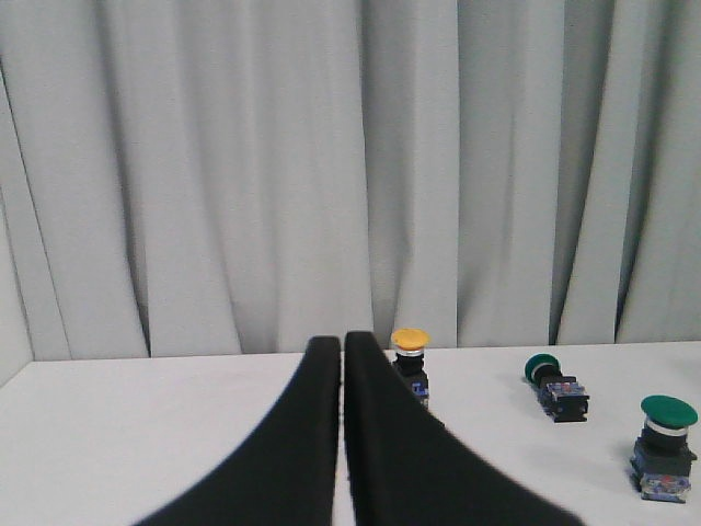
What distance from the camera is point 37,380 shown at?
63.4cm

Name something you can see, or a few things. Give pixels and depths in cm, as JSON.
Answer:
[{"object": "upright yellow-capped push-button", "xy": [410, 341], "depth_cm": 53.8}]

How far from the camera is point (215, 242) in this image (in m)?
0.641

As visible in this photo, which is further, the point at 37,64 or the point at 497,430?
the point at 37,64

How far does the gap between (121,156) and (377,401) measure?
2.003ft

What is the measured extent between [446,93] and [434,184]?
101 mm

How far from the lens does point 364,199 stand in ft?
2.068

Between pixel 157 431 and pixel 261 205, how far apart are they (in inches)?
10.50

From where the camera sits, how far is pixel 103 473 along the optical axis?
469 mm

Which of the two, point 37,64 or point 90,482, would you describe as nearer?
point 90,482

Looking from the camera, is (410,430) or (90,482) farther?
(90,482)

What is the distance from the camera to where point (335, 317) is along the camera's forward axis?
679mm

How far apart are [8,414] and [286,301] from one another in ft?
1.033

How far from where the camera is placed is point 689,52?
1.939 feet

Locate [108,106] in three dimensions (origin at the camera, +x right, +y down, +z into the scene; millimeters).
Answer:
(-269, -147, 602)

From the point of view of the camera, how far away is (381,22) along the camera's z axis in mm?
589

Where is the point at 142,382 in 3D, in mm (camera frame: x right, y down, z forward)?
(-239, 166, 622)

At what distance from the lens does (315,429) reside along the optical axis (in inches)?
3.10
